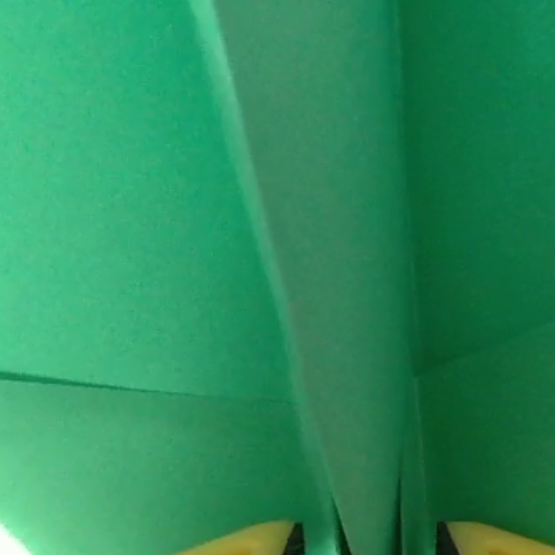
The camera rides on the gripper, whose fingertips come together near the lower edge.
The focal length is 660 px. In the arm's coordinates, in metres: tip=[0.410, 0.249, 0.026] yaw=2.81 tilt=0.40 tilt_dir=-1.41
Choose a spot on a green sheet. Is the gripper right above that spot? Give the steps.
Green sheet: at (339, 216)
Going straight down, the gripper lands at: (371, 553)
Gap right in the image ~ -0.003 m
Gap up in the image ~ 0.048 m
Image right, in the arm's axes = (cos(yaw), sin(yaw)) = (cos(2.81), sin(2.81)) = (-0.946, 0.326)
Image up, in the arm's axes = (-sin(yaw), cos(yaw)) = (-0.326, -0.946)
Move = gap right * image right + gap up * image up = -0.003 * (-0.946, 0.326) + 0.048 * (-0.326, -0.946) = (-0.013, -0.046) m
Goal = tip + move = (0.410, 0.249) + (-0.013, -0.046) = (0.397, 0.203) m
Length of the move = sqrt((-0.013)**2 + (-0.046)**2) = 0.048 m
Lined up (within 0.02 m)? 0.048 >= 0.02, so no
